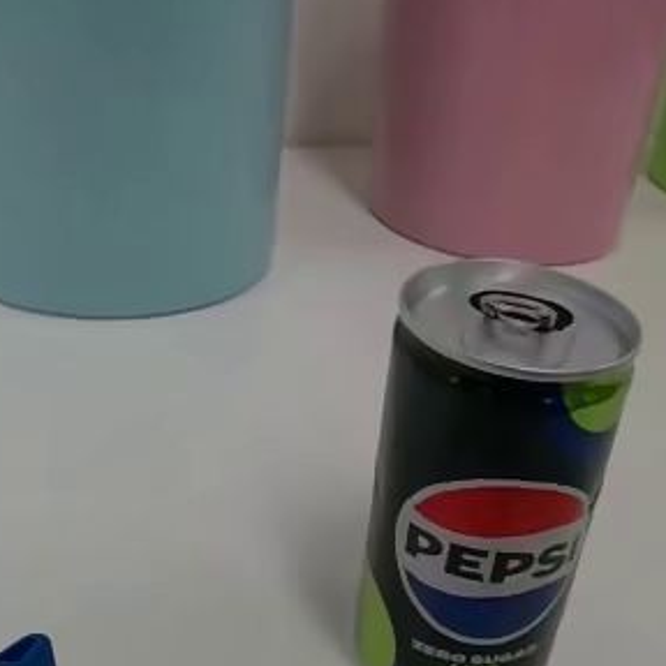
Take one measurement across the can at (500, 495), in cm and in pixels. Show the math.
Actual size ≈ 4.9 cm
Opposite edges: (377, 464), (588, 517)
Size in pixels = sqrt((588 - 377)^2 + (517 - 464)^2) = 218 px
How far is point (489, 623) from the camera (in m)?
0.21
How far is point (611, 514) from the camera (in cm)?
30.8
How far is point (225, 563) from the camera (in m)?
0.27
